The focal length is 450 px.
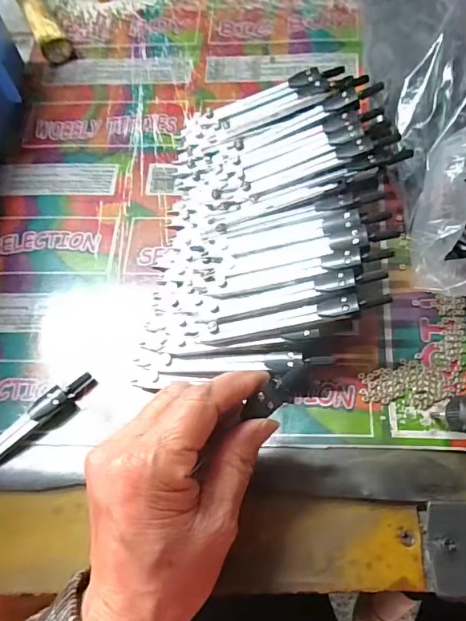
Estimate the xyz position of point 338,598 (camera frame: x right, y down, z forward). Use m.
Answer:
(0.199, 0.547, 0.747)

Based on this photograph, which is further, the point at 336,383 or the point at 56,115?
the point at 56,115

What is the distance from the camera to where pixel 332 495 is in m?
0.232

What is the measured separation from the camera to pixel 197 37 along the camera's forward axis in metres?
0.440

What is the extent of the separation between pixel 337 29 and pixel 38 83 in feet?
0.842

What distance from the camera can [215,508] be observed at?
18.1 cm

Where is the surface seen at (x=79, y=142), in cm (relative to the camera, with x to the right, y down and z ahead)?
(-11.6, -12.5, 39.9)

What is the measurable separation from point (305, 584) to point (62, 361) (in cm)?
20.5

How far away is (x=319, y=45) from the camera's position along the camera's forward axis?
1.374 ft

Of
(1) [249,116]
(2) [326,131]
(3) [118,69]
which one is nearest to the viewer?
(2) [326,131]

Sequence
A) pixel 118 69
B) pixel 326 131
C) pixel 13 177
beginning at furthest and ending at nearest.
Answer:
pixel 118 69 > pixel 13 177 > pixel 326 131

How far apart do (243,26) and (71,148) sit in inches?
7.31

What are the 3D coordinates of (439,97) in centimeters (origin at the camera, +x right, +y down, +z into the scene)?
(12.8, -12.7, 28.6)

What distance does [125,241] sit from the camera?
0.348 metres

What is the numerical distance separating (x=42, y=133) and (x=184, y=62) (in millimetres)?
131

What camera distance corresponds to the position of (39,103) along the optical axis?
0.429m

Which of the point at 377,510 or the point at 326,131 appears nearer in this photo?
the point at 377,510

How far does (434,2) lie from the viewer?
342mm

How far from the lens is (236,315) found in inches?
10.71

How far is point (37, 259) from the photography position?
13.86 inches

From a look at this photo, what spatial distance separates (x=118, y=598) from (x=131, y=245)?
0.785 feet

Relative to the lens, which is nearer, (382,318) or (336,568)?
(336,568)

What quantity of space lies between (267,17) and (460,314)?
32.2cm
